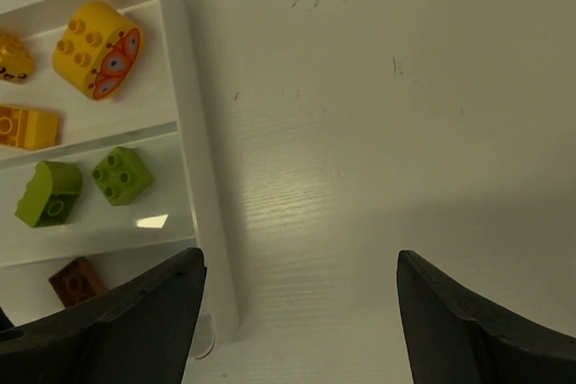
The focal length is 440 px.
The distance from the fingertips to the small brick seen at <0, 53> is 12.2 inches.
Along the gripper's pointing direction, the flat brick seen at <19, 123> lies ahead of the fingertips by 6.7 inches.
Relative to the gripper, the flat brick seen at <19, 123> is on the left.
